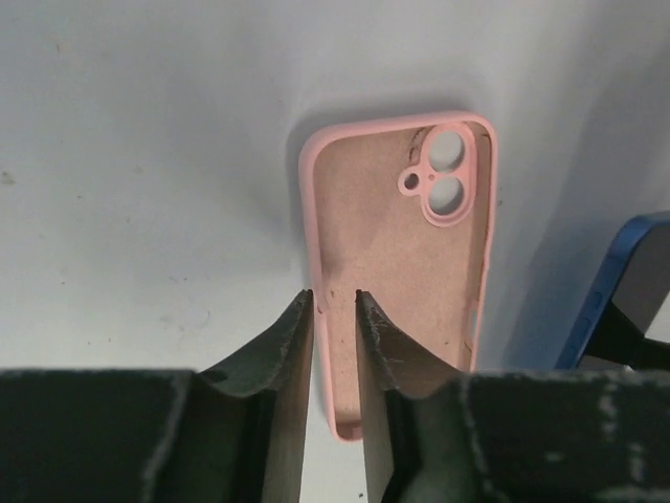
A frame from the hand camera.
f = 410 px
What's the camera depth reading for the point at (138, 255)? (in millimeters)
142
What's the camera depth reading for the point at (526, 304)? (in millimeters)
208
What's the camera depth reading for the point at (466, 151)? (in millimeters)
162
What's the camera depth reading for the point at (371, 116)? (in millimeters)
146
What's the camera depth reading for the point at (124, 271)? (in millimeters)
143
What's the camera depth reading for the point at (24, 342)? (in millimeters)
143
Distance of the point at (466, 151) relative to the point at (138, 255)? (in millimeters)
128
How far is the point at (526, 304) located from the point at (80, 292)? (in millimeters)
198
